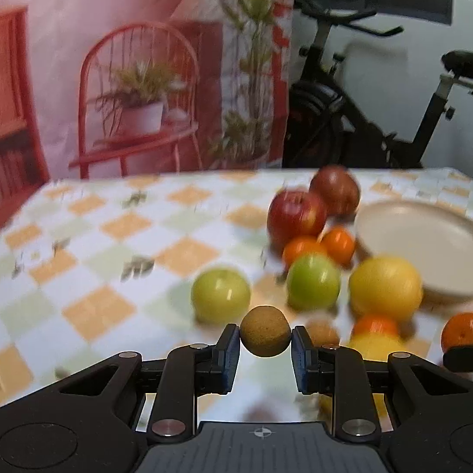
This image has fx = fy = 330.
State whether the plate at (460,261) lies to the right or left of the big lemon at (383,284) as seen in the image.
(1) left
(2) right
=> (2)
To bring the exercise bike at (316,138) to the green apple at (220,294), should the robot move it toward the left or the right side of the image?
(1) left
(2) right
=> (1)
Is the green apple at (220,294) over 0.9 inches wide?
(1) Yes
(2) No
=> (1)
In this image, would the plate at (460,261) be right or left of the small brown round fruit at (266,333)?
(1) right
(2) left
=> (1)
To reach the small brown round fruit at (266,333), which vertical direction in the picture must the plate at (460,261) travel?
(1) down
(2) up
=> (1)
In the image, is the green apple at (220,294) down or up with respect to the exercise bike at (316,138)?
(1) down
(2) up
=> (1)
